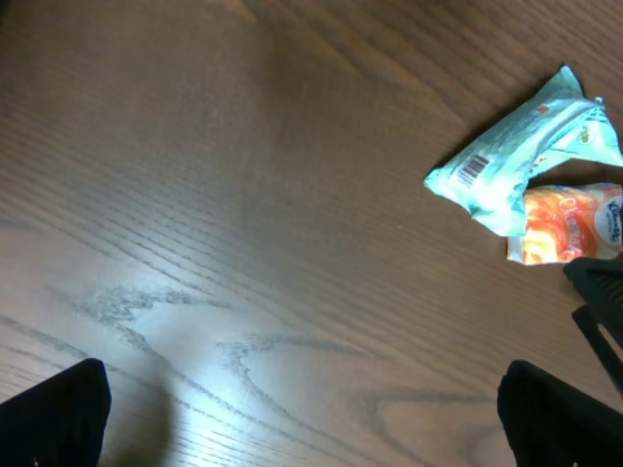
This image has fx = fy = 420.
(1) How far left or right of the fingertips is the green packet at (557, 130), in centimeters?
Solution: Something like 15.9 cm to the right.
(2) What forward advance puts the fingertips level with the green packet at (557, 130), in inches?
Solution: About 7.6 in along the axis.
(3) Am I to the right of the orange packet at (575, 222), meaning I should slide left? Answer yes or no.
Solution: no
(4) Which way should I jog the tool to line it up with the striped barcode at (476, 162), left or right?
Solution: Right, no doubt.
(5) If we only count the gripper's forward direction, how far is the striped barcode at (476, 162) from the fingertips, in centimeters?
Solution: I'd say 20.0 cm.
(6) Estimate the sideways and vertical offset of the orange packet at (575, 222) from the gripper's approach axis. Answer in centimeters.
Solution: Go 18.9 cm to the right and 4.8 cm down.
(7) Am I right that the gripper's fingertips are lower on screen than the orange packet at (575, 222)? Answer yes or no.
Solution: Yes.
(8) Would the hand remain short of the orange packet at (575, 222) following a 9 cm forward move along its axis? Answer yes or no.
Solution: yes
